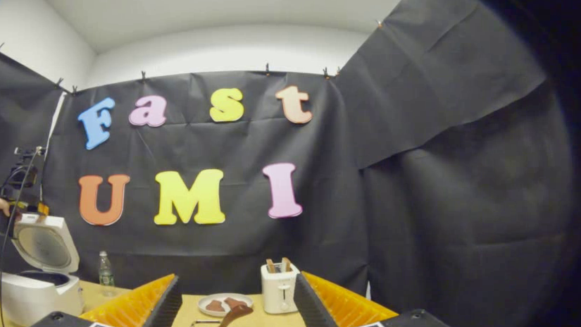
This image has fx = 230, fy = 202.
> Estimate the camera's range to the point at (81, 76).
Maybe 134.5 cm.
> In this picture, how far from the camera is the point at (340, 103)?
Its depth is about 135.2 cm.
> Guess how far the point at (189, 235) is from the lens.
Close to 93.0 cm.
> What distance separates the point at (189, 235) from the point at (299, 190)?
60.3 cm or so.
> What's the distance from my viewpoint to the point at (379, 301)?
86.2 cm or so.
> is the point at (299, 190) further away than 70 cm from cam
(yes/no)
Yes
> Is it more than 210 cm from the camera to the point at (122, 165)? (yes/no)
No
